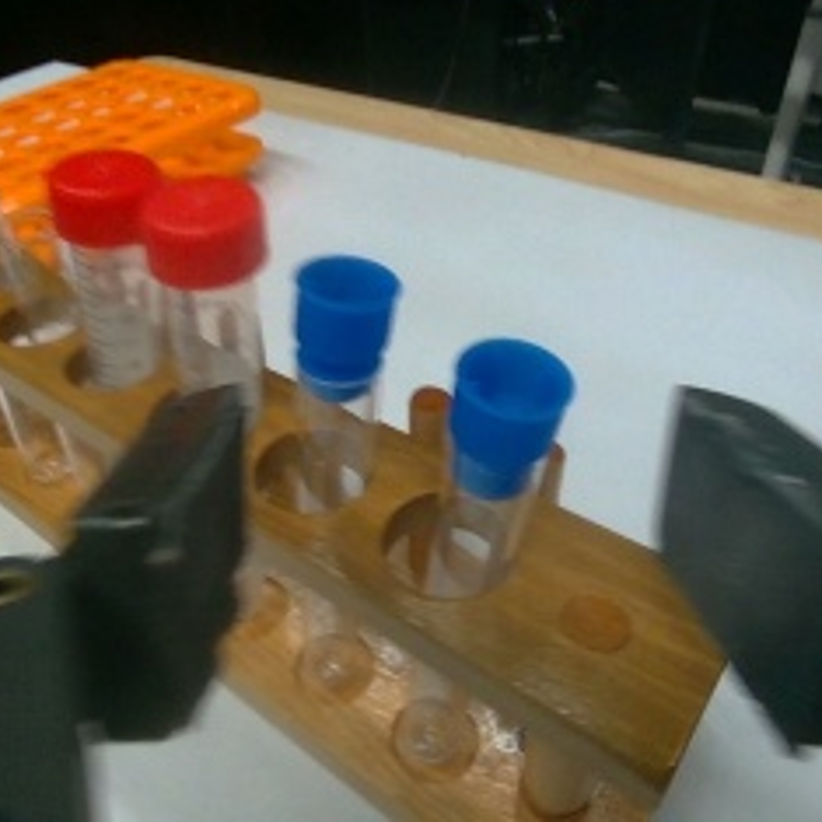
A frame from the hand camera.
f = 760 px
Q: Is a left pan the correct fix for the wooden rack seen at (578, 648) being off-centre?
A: no
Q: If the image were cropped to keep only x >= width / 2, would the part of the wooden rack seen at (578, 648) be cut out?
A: no
